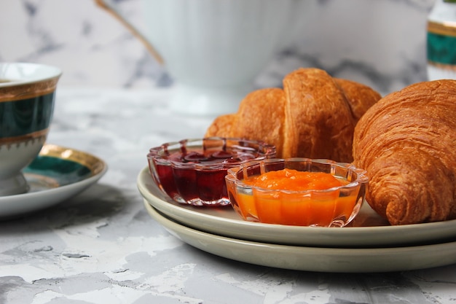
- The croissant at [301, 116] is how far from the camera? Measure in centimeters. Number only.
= 67
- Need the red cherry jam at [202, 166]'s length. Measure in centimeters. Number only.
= 8
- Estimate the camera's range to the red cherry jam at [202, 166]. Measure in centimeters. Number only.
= 62
